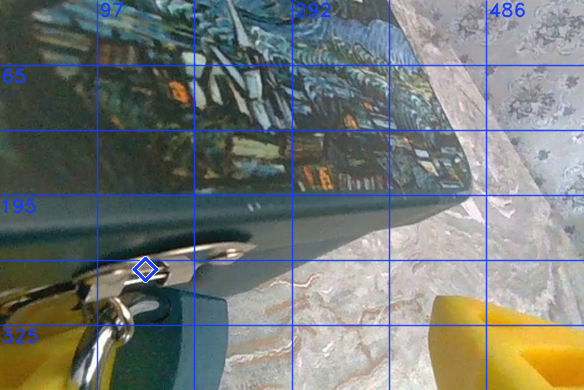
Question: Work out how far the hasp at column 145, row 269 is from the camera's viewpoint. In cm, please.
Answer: about 6.5 cm

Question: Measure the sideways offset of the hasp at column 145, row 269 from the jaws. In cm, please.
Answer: 1.9 cm to the left

